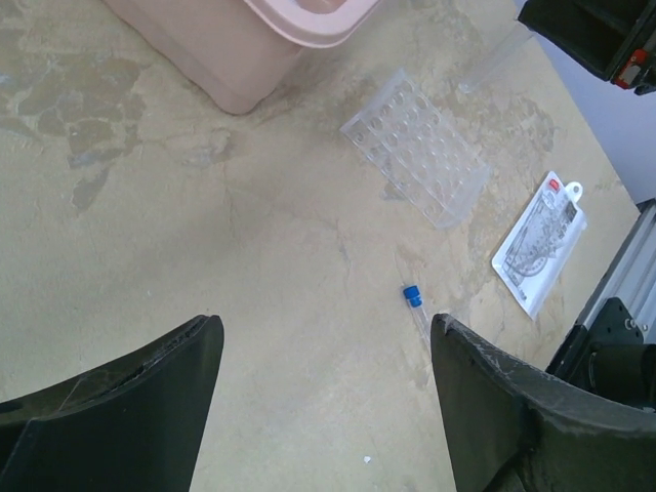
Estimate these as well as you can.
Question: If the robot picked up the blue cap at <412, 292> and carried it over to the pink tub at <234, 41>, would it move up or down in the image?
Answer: Up.

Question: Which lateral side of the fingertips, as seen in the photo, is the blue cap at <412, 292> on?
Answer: Right.

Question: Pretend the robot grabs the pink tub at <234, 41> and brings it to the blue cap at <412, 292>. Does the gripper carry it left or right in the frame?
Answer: Right.

